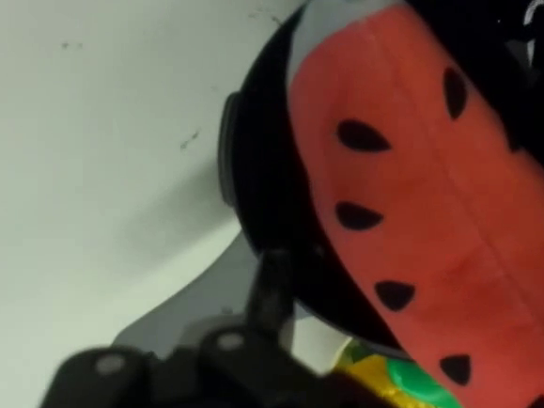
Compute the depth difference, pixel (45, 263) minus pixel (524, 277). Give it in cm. 16.1 cm.
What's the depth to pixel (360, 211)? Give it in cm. Its depth is about 15.6 cm.
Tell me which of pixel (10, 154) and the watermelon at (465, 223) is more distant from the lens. Pixel (10, 154), by depth.
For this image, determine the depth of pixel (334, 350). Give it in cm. It's 31.7 cm away.
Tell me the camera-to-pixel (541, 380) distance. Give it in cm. I'd estimate 15.5 cm.
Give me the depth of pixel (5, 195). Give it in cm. Looks like 29.7 cm.
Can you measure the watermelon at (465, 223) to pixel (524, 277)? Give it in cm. My estimate is 1.9 cm.
